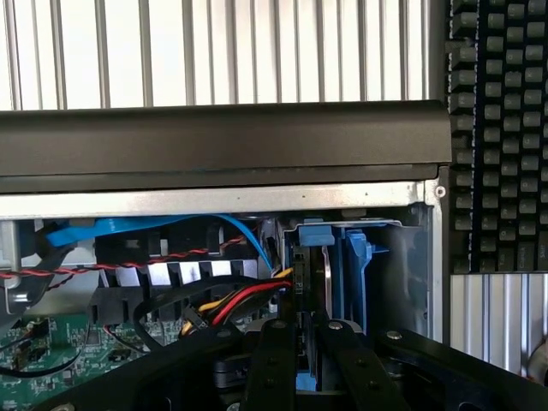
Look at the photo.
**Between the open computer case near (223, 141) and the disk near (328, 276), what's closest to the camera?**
The open computer case.

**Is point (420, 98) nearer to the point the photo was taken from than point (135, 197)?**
Nope.

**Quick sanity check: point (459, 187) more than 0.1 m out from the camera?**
Yep.

